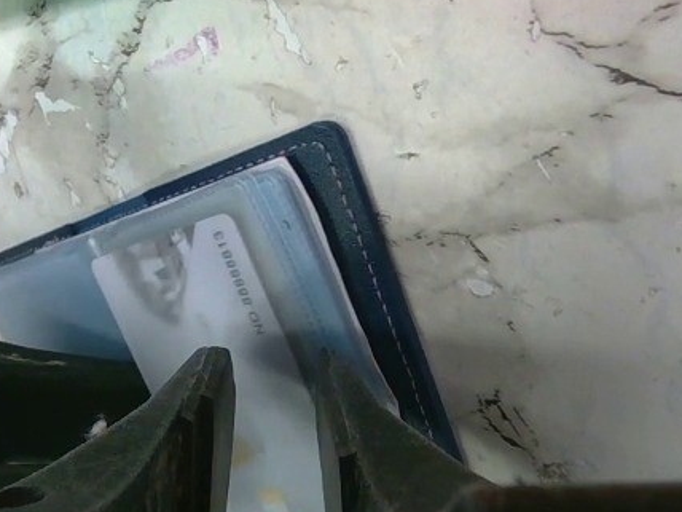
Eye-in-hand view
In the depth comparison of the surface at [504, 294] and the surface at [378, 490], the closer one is the surface at [378, 490].
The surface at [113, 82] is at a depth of 17.0 centimetres.
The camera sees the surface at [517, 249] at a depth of 12.3 centimetres.
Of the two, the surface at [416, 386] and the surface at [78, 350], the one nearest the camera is the surface at [416, 386].
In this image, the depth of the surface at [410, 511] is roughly 3.8 centimetres.
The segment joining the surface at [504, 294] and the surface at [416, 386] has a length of 3.0 centimetres.
